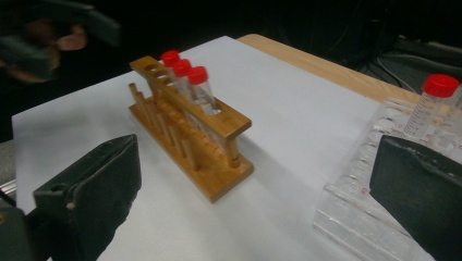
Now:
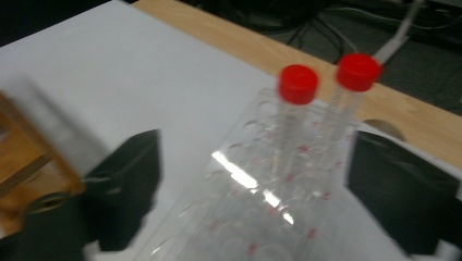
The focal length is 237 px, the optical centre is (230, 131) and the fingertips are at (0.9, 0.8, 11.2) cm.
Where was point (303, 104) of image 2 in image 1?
[445, 97]
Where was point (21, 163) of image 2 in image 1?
[240, 124]
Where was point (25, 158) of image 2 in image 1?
[241, 121]
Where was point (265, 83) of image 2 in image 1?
[365, 102]
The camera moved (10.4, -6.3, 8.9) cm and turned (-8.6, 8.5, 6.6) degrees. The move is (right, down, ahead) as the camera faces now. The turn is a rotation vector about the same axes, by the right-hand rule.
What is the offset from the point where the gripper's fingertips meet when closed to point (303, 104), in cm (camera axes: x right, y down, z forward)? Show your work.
In image 1: (445, 97)
Lens distortion: small
Corrected for the turn = (445, 97) rotated by (8.6, -8.5, -6.6) degrees = (388, 44)
Shift in x = 388 − 303 = 85 px
Pixels from centre = 388 − 230 = 158 px
Depth = (focal length × move right − pixels from centre × move ahead) / shift = (237 × 10.4 − 158 × 8.9) / 85 = (2464.8 − 1406.2) / 85 = 1058.6 / 85 = 12.5 cm
Right of the camera = (x − centre x) × depth / focal length = (303 − 230) × 12.5 / 237 = 3.9 cm
Down from the camera = (y − centre y) × depth / focal length = (104 − 131) × 12.5 / 237 = -1.4 cm
Offset = (right, down, depth) − fingertips = (3.9, -1.4, 12.5) − (0.9, 0.8, 11.2) = (3.0, -2.2, 1.3) cm
Would the fingertips close on that exact spot? no
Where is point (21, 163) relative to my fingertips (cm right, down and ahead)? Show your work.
In image 1: (240, 124)
Lens distortion: small
Corrected for the turn = (240, 124) rotated by (8.6, -8.5, -6.6) degrees = (202, 89)
Shift in x = 202 − 21 = 181 px
Pixels from centre = 202 − 230 = -28 px
Depth = (focal length × move right − pixels from centre × move ahead) / shift = (237 × 10.4 − (-28) × 8.9) / 181 = (2464.8 − (-249.2)) / 181 = 2714 / 181 = 15.0 cm
Right of the camera ≈ -13.4 cm
Down from the camera ≈ 2.1 cm
Offset = (right, down, depth) − fingertips = (-13.4, 2.1, 15.0) − (0.9, 0.8, 11.2) = (-14.3, 1.3, 3.8) cm
Would the fingertips close on that exact spot? no
